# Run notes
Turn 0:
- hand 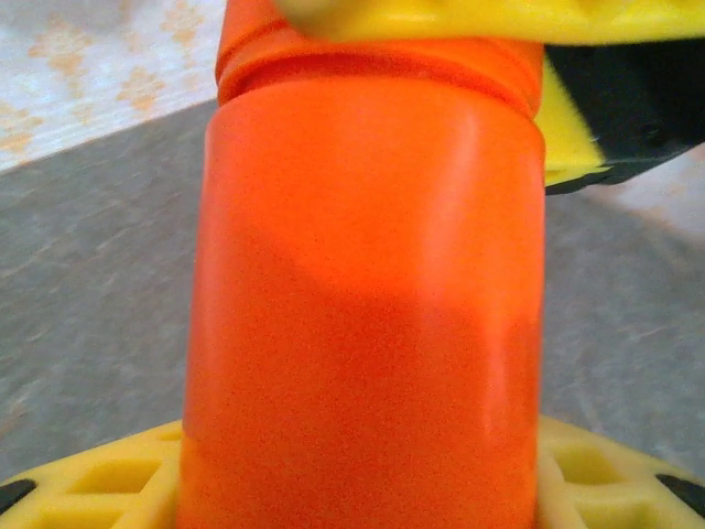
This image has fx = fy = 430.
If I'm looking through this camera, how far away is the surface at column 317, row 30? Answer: Approximately 50 mm.
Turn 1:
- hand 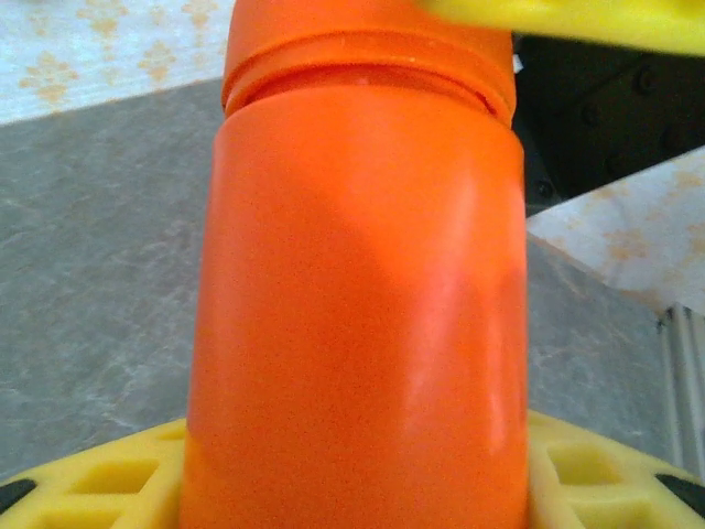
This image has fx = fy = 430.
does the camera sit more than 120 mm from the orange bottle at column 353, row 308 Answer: No.
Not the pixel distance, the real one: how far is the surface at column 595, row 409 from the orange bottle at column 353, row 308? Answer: Approximately 444 mm.
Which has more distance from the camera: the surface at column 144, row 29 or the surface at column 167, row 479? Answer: The surface at column 144, row 29.
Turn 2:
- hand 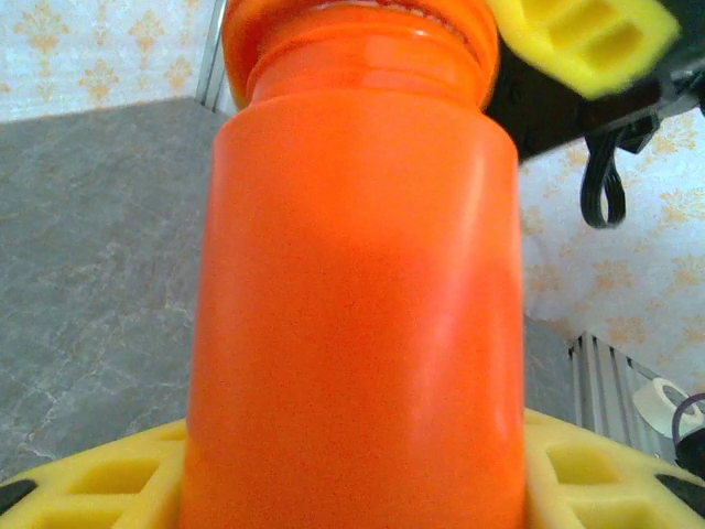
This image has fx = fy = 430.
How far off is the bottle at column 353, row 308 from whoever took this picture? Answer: Approximately 53 mm.
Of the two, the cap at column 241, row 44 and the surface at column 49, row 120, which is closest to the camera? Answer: The cap at column 241, row 44.
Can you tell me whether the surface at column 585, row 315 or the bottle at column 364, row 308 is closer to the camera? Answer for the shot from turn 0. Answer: The bottle at column 364, row 308.
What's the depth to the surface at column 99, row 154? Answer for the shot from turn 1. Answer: Approximately 449 mm.
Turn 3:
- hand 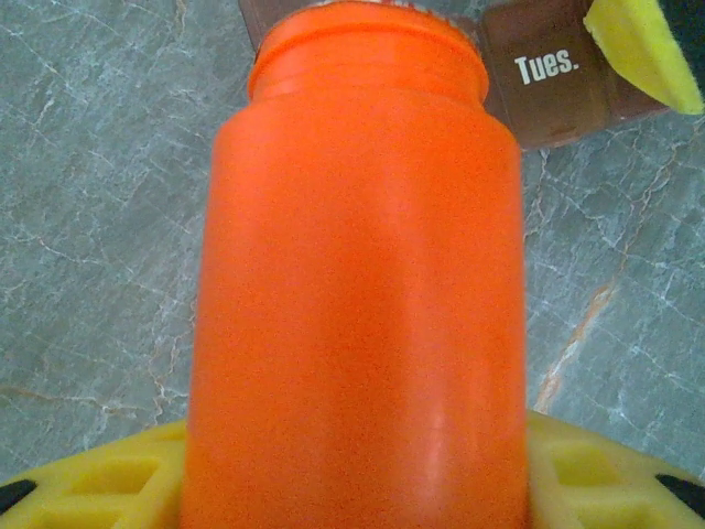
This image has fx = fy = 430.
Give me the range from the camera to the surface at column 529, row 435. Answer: Approximately 71 mm.
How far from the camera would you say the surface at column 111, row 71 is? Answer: Approximately 127 mm.
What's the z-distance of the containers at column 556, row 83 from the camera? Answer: Approximately 113 mm.
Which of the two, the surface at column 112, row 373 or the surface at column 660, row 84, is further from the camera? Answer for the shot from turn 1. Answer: The surface at column 112, row 373.
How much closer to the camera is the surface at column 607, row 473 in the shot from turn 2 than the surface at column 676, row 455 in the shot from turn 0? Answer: 257 mm.
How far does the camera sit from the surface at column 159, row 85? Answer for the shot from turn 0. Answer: Approximately 521 mm.
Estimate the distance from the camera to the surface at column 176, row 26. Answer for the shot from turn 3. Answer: Approximately 128 mm.
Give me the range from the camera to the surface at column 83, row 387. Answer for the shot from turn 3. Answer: Approximately 129 mm.
